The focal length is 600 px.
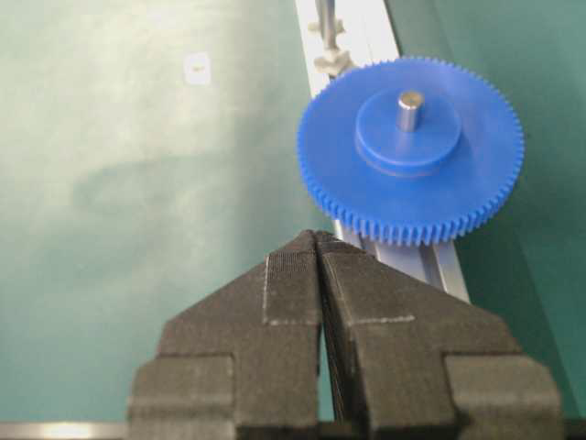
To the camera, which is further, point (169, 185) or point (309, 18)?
point (309, 18)

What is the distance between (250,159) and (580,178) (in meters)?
0.213

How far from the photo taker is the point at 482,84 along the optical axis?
1.137 ft

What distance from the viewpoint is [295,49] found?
0.458 meters

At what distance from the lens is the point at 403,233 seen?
307 mm

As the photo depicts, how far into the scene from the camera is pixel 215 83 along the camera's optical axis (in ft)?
1.472

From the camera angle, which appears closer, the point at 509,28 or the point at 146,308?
the point at 146,308

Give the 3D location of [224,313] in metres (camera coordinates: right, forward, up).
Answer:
(-0.011, 0.100, -0.014)

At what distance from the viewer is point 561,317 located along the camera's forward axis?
329 mm

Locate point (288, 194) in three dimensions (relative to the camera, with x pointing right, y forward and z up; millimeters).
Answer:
(0, 389, 22)

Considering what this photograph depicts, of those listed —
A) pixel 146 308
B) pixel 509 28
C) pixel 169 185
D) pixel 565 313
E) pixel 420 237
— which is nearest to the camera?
pixel 420 237

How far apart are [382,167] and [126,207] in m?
0.178

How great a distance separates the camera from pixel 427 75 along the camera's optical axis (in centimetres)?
35.5

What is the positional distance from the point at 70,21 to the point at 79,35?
0.070 ft

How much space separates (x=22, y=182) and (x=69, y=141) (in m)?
0.044

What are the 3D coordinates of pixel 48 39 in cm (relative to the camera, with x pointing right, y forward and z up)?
(-20.2, 49.6, 15.8)

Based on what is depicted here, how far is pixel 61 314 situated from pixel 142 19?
0.264 meters

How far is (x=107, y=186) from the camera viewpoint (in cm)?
40.9

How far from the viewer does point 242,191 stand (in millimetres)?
395

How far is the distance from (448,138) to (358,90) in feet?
0.222

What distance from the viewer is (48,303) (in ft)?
1.204

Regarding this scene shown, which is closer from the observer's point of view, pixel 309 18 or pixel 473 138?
pixel 473 138

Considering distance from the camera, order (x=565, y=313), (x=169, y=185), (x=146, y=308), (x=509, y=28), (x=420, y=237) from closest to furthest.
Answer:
(x=420, y=237) < (x=565, y=313) < (x=146, y=308) < (x=169, y=185) < (x=509, y=28)
